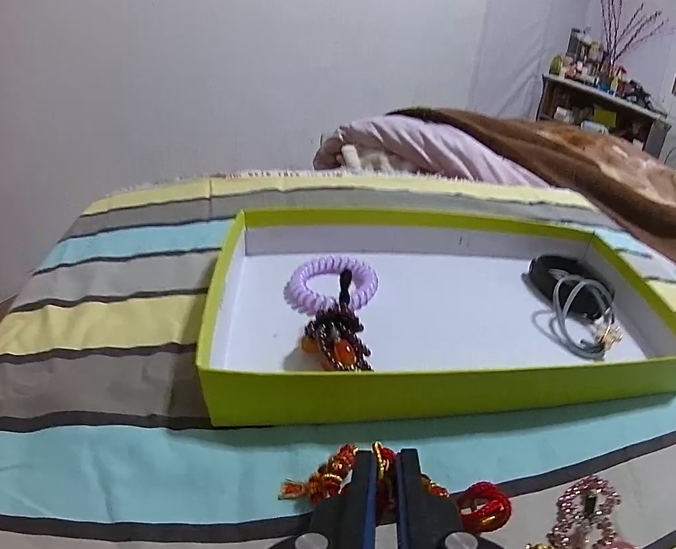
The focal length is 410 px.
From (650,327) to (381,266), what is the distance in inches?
7.72

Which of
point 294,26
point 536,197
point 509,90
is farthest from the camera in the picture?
point 509,90

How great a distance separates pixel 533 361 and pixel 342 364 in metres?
0.110

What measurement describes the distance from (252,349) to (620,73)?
278.2cm

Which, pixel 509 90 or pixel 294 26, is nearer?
pixel 294 26

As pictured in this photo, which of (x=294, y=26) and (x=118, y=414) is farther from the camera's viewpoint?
(x=294, y=26)

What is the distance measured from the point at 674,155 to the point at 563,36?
0.978 meters

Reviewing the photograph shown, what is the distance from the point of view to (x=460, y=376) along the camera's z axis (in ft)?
0.505

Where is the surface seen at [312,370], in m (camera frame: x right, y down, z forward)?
(-0.012, 0.045, 0.193)

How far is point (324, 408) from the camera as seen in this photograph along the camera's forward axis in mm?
160

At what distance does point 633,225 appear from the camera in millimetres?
577

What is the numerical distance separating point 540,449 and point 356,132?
2.181ft

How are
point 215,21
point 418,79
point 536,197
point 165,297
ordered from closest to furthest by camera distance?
point 165,297 < point 536,197 < point 215,21 < point 418,79

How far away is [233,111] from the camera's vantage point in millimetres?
1216

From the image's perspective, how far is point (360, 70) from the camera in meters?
1.398

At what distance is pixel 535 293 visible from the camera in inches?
10.29

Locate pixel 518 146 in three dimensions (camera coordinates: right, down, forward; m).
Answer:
(0.309, -0.241, 0.660)

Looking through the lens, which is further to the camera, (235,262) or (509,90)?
(509,90)

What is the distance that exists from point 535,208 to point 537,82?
84.73 inches

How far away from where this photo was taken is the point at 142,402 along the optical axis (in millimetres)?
170

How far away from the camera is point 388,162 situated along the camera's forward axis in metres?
0.687

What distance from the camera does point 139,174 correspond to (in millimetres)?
1130

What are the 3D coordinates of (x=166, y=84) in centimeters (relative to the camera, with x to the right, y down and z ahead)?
(-50.3, -57.3, 104.2)
